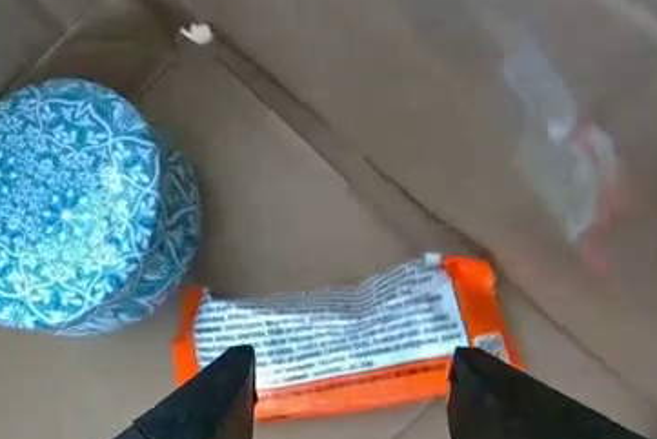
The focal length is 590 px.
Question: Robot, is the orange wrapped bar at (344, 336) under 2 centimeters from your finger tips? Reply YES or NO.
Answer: NO

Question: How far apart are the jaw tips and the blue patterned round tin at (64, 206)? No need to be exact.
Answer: 0.07 meters

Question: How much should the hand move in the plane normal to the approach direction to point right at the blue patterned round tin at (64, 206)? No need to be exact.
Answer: left by 0.06 meters and up by 0.02 meters

